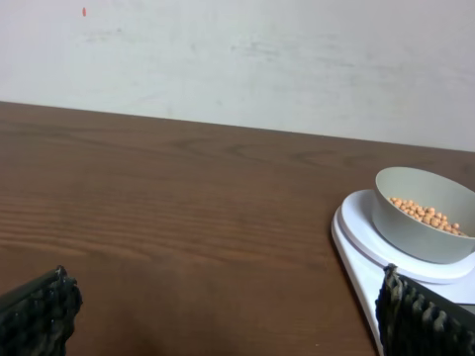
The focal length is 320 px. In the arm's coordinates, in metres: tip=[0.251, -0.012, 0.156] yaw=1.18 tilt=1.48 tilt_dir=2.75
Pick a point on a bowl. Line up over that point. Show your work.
Bowl: at (414, 184)
Spot straight below the gripper: below the image
Gap right in the image ≈ 0.228 m
Gap up in the image ≈ 0.255 m
Image right, in the arm's axes = (cos(yaw), sin(yaw)) = (cos(1.18), sin(1.18)) = (0.381, 0.925)
Image up, in the arm's axes = (-sin(yaw), cos(yaw)) = (-0.925, 0.381)
Move = gap right × image right + gap up × image up = 0.228 × (0.381, 0.925) + 0.255 × (-0.925, 0.381) = (-0.149, 0.308) m
Goal = tip + move = (0.251, -0.012) + (-0.149, 0.308) = (0.102, 0.296) m
Distance to move = √((-0.149)² + 0.308²) = 0.342 m
Lined up before the move (within 0.02 m)? 0.342 ≥ 0.02, so no
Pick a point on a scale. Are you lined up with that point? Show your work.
Scale: at (460, 281)
Spot straight below the gripper: below the image
Gap right in the image ≈ 0.246 m
Gap up in the image ≈ 0.154 m
Image right, in the arm's axes = (cos(yaw), sin(yaw)) = (cos(1.18), sin(1.18)) = (0.381, 0.925)
Image up, in the arm's axes = (-sin(yaw), cos(yaw)) = (-0.925, 0.381)
Move = gap right × image right + gap up × image up = 0.246 × (0.381, 0.925) + 0.154 × (-0.925, 0.381) = (-0.049, 0.286) m
Goal = tip + move = (0.251, -0.012) + (-0.049, 0.286) = (0.202, 0.274) m
Distance to move = √((-0.049)² + 0.286²) = 0.290 m
Lined up (within 0.02 m)? 0.290 ≥ 0.02, so no
